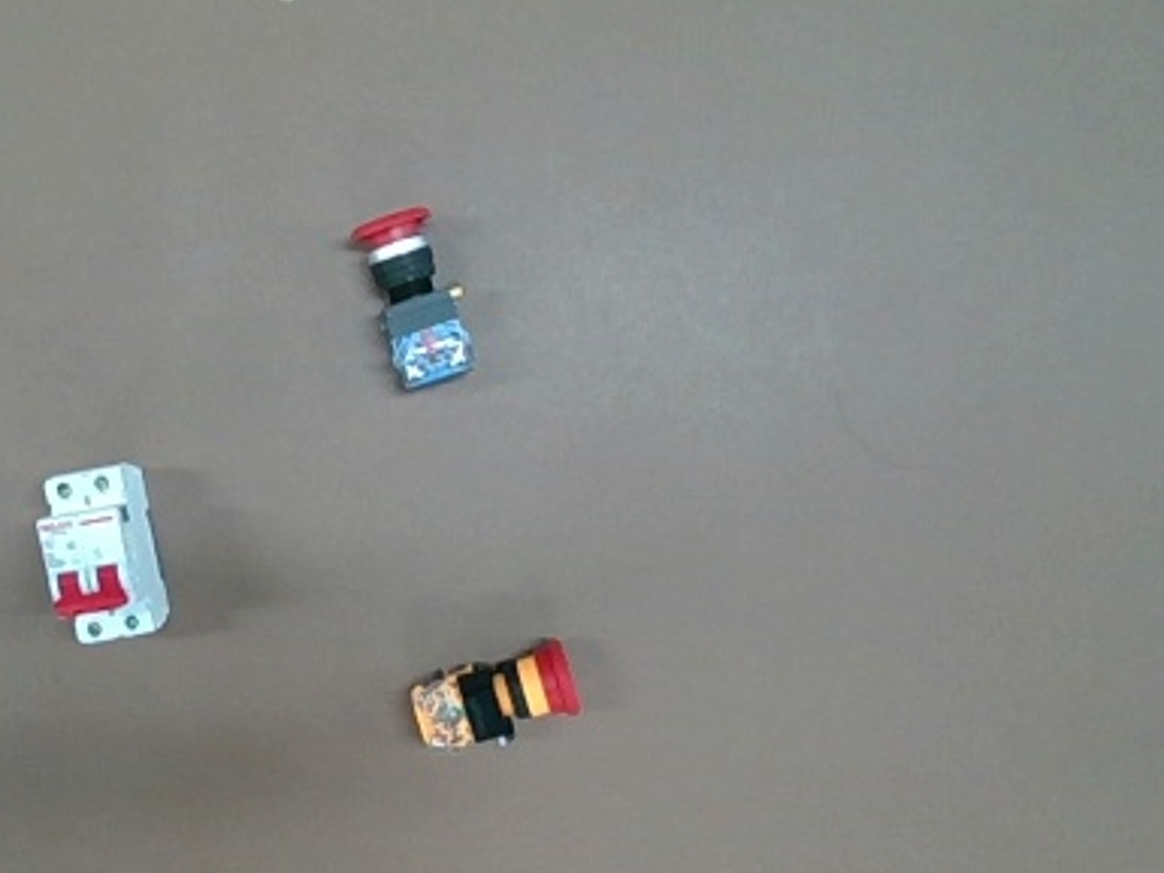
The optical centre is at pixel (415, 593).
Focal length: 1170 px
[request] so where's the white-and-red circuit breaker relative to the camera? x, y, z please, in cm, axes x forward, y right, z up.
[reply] [50.5, -13.5, 1.7]
